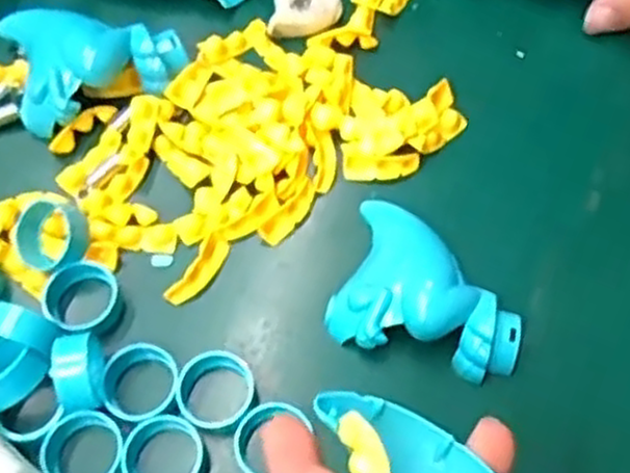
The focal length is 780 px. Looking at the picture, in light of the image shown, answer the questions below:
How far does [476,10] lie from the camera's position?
0.34 metres

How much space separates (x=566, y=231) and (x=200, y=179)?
14.4cm

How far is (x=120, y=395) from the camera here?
27.9cm

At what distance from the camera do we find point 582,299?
28.9 cm

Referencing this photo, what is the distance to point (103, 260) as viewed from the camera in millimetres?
291

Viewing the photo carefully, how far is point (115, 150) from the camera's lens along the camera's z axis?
1.009 ft

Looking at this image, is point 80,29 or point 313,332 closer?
point 313,332

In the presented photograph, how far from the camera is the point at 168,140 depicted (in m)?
0.31

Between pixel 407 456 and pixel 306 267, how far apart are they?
0.11 m

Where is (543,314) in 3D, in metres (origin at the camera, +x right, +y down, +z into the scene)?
(0.085, 0.029, 0.287)

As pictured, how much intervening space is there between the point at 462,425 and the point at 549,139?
126mm

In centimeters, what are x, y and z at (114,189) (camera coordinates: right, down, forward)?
(-7.6, -1.8, 30.5)

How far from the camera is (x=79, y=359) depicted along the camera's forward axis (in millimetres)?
254

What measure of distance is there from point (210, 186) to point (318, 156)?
1.70 inches

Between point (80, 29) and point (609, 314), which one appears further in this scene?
point (80, 29)

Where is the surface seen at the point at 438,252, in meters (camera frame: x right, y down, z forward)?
(0.045, 0.006, 0.284)

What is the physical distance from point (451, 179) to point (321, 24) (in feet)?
0.29

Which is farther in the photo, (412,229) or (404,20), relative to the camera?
(404,20)

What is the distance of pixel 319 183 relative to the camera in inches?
11.98

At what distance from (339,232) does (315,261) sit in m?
0.01

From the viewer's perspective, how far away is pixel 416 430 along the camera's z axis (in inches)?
7.73
